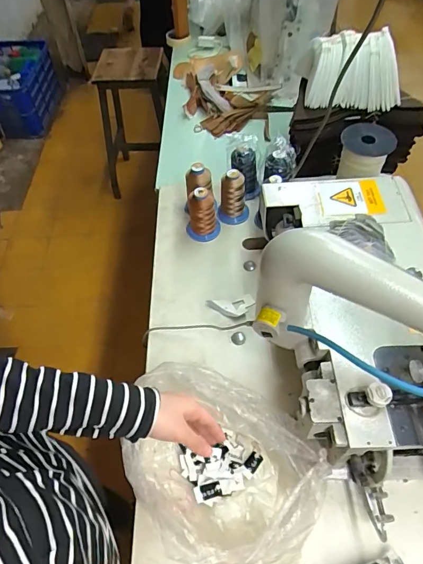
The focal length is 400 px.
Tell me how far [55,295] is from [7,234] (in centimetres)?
40.2

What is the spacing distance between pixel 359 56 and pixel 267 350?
1.859 feet

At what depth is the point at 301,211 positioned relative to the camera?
675 mm

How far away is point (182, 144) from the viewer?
1050mm

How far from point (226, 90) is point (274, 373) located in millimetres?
756

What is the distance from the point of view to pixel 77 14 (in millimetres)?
2207

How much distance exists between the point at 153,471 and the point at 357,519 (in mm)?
284

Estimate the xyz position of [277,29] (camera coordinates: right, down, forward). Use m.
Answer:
(0.165, -0.632, 1.013)

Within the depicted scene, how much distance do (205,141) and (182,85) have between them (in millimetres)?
204

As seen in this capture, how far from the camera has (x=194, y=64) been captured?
1167 mm

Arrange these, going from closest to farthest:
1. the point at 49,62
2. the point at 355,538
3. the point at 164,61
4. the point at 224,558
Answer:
the point at 224,558 → the point at 355,538 → the point at 164,61 → the point at 49,62

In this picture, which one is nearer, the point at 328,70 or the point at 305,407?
the point at 305,407

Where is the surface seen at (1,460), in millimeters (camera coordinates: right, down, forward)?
(-202, 173, 384)

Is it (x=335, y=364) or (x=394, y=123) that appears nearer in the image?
(x=335, y=364)

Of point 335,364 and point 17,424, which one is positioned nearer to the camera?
point 17,424

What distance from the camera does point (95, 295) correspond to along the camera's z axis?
1579mm

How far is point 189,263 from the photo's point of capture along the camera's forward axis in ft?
2.586

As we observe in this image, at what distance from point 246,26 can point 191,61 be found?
0.688 ft

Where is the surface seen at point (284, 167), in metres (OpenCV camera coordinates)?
(0.141, -0.219, 0.773)

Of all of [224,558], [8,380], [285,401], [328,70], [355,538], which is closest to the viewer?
[8,380]

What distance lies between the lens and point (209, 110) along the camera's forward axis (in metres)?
1.046

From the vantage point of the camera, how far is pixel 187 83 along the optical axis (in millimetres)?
1106

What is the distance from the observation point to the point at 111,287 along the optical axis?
159.8 centimetres
